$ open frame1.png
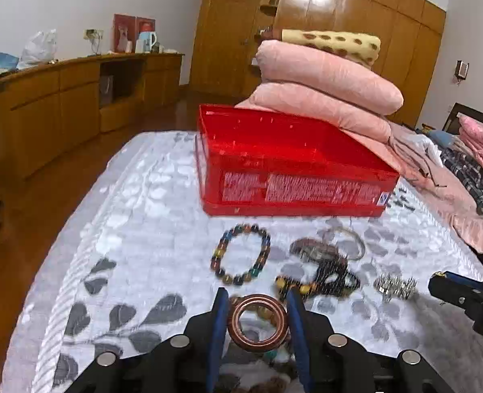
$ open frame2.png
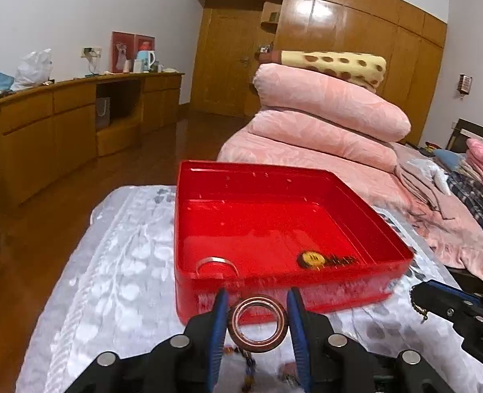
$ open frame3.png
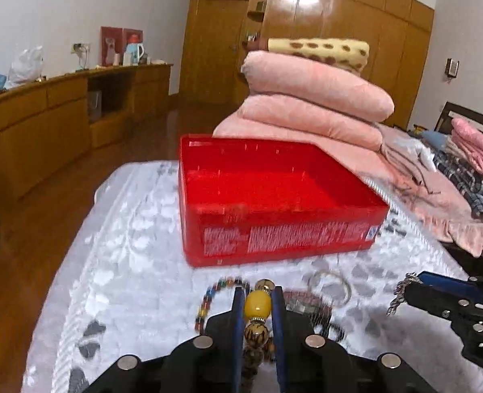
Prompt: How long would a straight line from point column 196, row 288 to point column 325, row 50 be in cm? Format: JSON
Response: {"estimate_cm": 102.3}

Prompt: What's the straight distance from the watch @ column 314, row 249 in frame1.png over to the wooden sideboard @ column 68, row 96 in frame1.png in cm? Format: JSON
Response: {"estimate_cm": 166.3}

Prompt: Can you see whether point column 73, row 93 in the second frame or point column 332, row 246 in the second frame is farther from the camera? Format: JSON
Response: {"estimate": "point column 73, row 93 in the second frame"}

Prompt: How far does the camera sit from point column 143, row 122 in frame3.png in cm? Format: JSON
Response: {"estimate_cm": 226.8}

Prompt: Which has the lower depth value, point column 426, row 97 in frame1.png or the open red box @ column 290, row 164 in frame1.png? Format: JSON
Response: {"estimate": "open red box @ column 290, row 164 in frame1.png"}

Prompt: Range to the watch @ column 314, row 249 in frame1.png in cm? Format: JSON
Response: {"estimate_cm": 21.1}

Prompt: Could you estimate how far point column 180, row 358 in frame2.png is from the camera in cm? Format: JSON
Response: {"estimate_cm": 6.2}

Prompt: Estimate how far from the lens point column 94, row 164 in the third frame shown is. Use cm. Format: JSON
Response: {"estimate_cm": 148.0}

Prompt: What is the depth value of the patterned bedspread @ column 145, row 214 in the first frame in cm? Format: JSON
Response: {"estimate_cm": 23.5}

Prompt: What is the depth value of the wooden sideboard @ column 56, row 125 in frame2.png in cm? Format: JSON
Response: {"estimate_cm": 113.2}

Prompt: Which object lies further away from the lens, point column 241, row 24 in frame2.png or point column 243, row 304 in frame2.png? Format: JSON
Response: {"estimate": "point column 241, row 24 in frame2.png"}

